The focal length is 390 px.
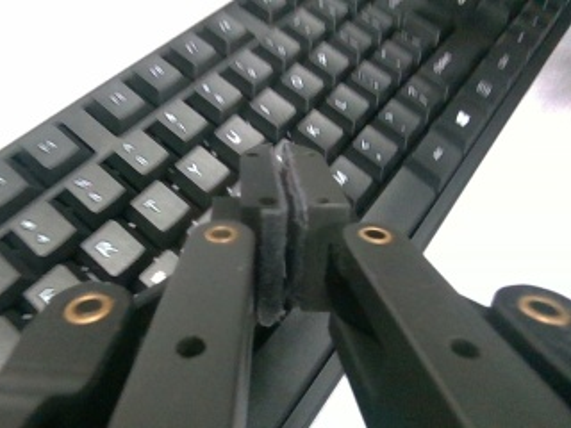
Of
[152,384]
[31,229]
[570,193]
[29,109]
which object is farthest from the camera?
[570,193]

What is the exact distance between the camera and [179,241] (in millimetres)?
117

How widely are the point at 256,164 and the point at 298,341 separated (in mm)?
52

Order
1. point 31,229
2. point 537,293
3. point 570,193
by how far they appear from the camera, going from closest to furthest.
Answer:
point 537,293 → point 31,229 → point 570,193

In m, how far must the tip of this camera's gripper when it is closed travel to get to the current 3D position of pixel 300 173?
0.018

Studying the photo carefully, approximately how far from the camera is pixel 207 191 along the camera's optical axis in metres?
0.122

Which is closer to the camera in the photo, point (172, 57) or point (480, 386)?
point (480, 386)

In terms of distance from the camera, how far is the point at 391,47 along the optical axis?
172 mm

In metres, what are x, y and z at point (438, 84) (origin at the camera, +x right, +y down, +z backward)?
(0.064, -0.055, -0.170)

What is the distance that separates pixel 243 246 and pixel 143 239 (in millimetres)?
55

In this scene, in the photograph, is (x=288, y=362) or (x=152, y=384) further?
(x=288, y=362)

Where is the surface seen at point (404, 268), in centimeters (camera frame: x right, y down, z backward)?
(2.0, 0.9, -6.9)

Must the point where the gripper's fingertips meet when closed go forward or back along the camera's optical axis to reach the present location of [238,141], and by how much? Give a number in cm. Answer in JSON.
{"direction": "forward", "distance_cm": 2.5}

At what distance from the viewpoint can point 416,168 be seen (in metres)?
0.146

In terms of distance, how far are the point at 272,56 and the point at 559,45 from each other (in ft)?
0.594

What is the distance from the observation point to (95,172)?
0.384 feet

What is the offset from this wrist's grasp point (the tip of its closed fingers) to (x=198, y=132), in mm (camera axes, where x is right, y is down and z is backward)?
(-25, -24, -24)

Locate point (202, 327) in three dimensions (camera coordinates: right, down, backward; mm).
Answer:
(-12, 16, -55)

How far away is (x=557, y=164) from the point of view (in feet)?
0.617

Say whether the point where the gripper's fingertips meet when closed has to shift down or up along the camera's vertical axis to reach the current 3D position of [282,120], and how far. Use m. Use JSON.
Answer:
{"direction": "up", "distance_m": 0.029}

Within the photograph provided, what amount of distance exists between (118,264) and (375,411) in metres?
0.076

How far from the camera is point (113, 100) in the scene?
0.427ft

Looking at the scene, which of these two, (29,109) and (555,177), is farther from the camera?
(555,177)

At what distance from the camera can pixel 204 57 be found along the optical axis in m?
0.147

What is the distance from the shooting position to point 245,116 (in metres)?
0.140

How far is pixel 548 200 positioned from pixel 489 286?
5.6 centimetres
